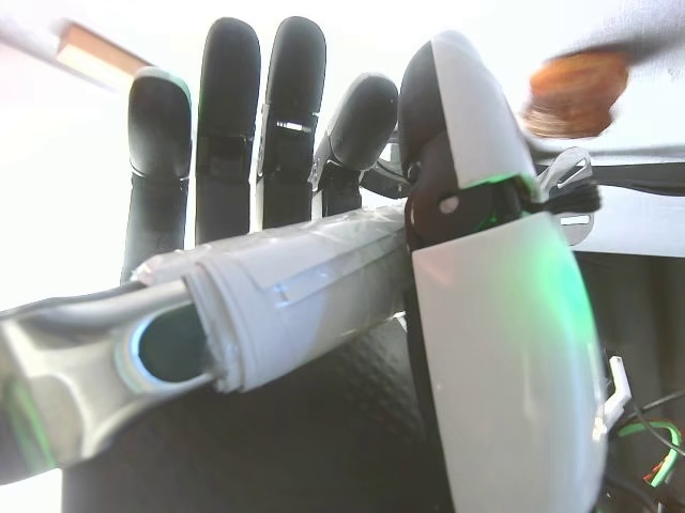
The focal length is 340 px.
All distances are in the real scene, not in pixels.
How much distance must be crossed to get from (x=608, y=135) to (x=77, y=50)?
33.3 cm

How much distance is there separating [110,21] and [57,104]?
14.5cm

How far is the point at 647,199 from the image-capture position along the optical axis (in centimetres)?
29.6

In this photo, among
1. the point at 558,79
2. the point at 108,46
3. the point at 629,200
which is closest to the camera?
the point at 558,79

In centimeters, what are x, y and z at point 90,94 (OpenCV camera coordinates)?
(-21.3, -15.2, 27.2)

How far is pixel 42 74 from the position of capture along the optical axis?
250mm

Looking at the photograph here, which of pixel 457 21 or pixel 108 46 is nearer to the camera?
pixel 457 21

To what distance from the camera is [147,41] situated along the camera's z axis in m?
0.20

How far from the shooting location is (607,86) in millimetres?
138

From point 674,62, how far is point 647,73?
1.1 cm

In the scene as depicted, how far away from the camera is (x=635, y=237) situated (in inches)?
16.73

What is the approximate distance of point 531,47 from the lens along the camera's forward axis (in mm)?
152

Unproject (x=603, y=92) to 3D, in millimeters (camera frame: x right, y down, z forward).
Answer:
(111, -79, 139)

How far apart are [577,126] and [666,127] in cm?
9.3

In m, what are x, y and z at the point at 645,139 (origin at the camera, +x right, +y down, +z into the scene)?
(0.189, -0.085, 0.201)

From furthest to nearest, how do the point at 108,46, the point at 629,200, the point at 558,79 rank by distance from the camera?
the point at 629,200 > the point at 108,46 > the point at 558,79

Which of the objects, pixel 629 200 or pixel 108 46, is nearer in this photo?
pixel 108 46

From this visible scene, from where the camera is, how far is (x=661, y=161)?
0.22 meters

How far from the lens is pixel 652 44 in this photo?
135 millimetres

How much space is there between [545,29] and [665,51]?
0.05m

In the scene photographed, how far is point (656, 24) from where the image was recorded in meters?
0.12

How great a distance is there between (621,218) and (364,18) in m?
0.36
